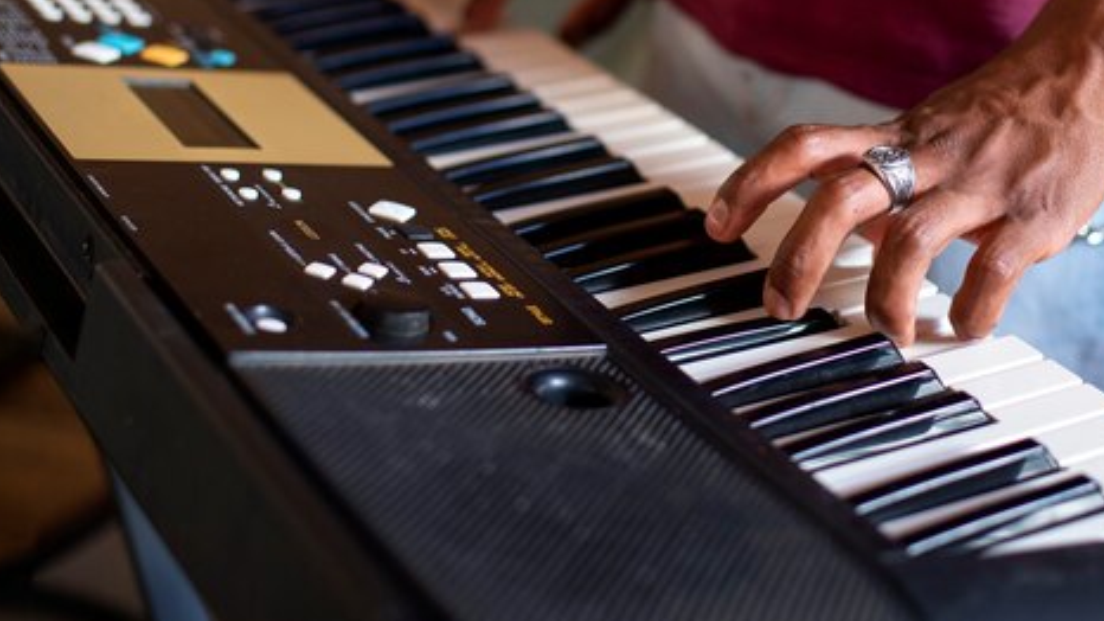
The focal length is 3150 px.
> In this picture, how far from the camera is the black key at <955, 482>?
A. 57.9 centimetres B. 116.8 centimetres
B
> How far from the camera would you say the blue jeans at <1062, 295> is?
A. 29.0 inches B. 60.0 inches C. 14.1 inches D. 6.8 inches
B
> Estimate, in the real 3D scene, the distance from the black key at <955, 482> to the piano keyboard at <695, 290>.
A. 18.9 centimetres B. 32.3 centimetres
A
